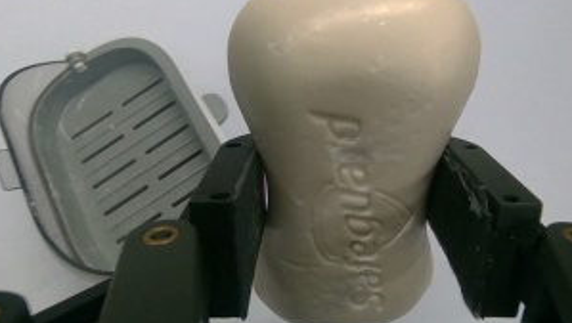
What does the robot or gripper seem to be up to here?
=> It seems to be holding a bar of soap between its jaws, near an open soap dish.
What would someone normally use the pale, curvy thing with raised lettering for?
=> It is normally used for washing hands or the body.
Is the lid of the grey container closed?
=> No, the clear lid is open.
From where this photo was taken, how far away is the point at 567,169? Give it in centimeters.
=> About 25 cm from the camera.
